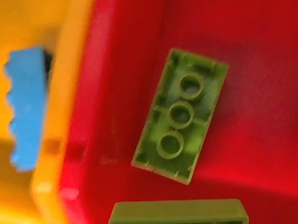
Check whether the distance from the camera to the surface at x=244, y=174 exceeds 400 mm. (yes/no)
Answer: No
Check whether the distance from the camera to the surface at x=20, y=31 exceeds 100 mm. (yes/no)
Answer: Yes
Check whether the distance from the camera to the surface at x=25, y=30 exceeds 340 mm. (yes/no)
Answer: No
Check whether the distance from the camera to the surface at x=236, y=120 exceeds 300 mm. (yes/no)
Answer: No
